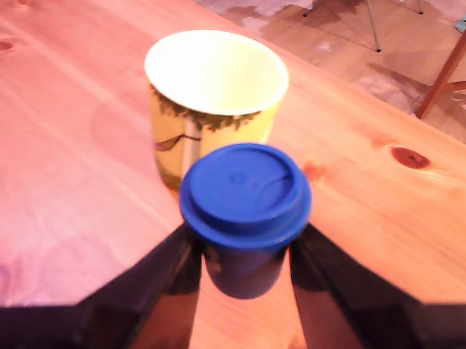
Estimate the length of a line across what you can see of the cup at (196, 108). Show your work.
Actual size ≈ 7.4 cm
Endpoints: (151, 113), (281, 99)
Size in pixels = √((281 − 151)² + (113 − 99)²) = 131 px
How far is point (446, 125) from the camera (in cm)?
152.7
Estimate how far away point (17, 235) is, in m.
0.229
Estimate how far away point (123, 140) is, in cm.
29.1
